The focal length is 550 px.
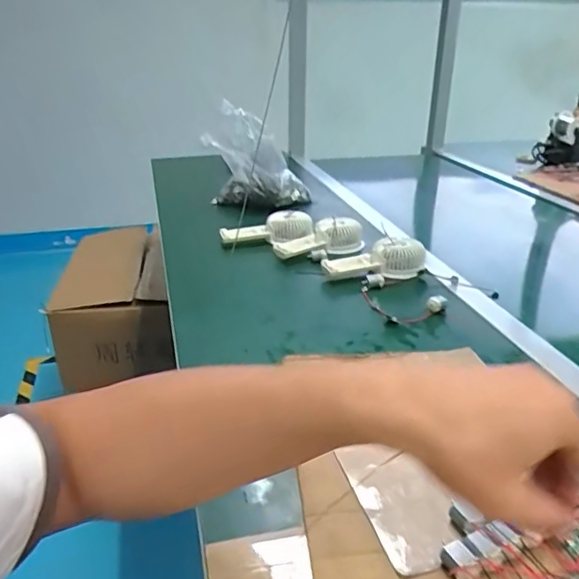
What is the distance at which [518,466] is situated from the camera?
11.39 inches

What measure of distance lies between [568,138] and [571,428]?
135.8 cm

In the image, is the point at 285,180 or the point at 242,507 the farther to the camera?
the point at 285,180

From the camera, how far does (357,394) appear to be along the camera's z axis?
0.309 meters

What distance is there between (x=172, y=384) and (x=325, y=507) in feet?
0.537

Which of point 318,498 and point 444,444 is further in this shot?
point 318,498

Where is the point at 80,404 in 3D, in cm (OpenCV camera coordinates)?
(-14.3, 7.9, 37.2)

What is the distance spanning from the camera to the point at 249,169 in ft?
3.711

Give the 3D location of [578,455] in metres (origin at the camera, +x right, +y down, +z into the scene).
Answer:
(0.161, 0.093, 0.304)

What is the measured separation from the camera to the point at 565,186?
132.1cm

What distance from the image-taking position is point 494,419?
287 millimetres

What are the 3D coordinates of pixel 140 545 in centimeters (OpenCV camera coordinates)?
(-27.0, 46.5, 98.2)

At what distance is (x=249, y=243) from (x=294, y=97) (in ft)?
2.566

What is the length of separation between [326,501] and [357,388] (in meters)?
0.162

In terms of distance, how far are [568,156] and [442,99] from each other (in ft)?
1.288

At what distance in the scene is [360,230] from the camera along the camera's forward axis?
96.4 cm

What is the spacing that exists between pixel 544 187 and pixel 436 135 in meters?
0.465

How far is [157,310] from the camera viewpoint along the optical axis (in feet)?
4.433

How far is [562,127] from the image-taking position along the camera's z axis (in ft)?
4.735

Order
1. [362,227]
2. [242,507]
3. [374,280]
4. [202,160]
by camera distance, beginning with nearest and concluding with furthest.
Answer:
[242,507]
[374,280]
[362,227]
[202,160]

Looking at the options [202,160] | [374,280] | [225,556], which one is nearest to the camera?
[225,556]

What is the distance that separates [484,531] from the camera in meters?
0.393

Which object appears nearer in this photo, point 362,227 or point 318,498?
point 318,498
